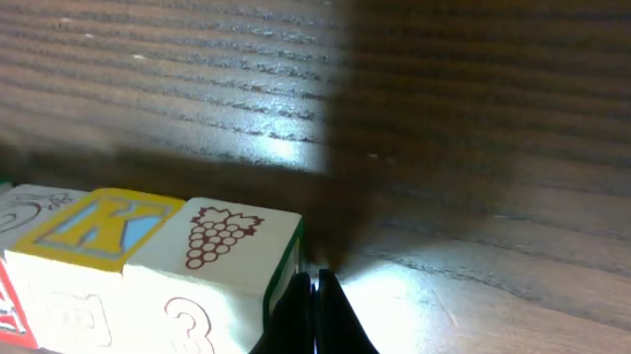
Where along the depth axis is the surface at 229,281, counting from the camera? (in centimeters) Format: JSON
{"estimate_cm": 7.5}
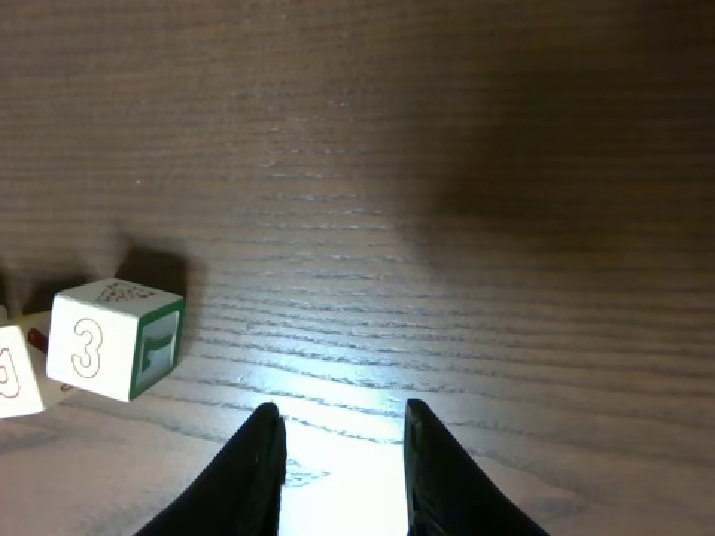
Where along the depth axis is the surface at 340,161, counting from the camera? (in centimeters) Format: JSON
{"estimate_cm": 15.7}
